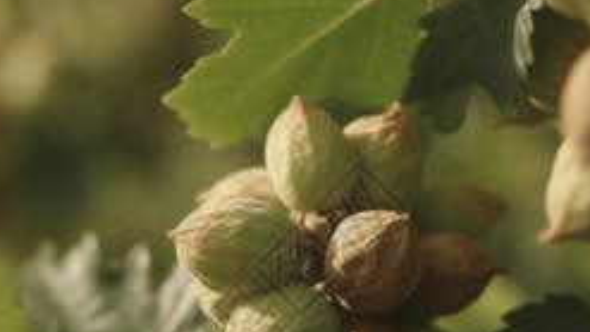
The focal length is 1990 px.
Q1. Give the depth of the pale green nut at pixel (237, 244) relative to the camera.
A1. about 12.3 inches

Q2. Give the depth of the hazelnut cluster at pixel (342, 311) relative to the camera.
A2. about 12.7 inches

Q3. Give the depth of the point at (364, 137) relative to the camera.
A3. about 13.0 inches

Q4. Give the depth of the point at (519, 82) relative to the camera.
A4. about 12.4 inches

